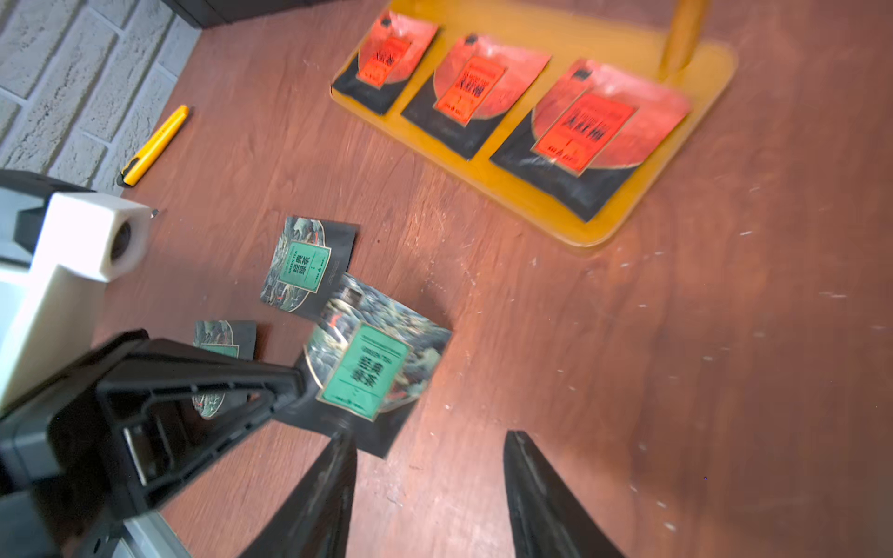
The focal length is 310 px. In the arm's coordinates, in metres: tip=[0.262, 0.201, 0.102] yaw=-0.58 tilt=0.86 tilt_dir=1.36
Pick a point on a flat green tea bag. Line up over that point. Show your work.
Flat green tea bag: pixel (309, 265)
Spot straight below the gripper: (498, 420)
Gap right in the picture: about -0.154 m
Gap up in the picture: about 0.109 m
Picture right, in the arm's axes = (cos(yaw), sin(yaw)) = (cos(-0.58), sin(-0.58)) = (0.836, -0.548)
Picture up, in the arm's axes = (-sin(yaw), cos(yaw)) = (0.548, 0.836)
Move = gap right * picture right + gap up * picture up = -0.154 * (0.836, -0.548) + 0.109 * (0.548, 0.836) = (-0.069, 0.176) m
New position = tip + move = (0.262, 0.201) + (-0.069, 0.176) = (0.193, 0.377) m
Length of the move = sqrt((-0.069)^2 + 0.176^2) = 0.189 m
Already lined up (within 0.02 m)? 0.189 >= 0.02, so no
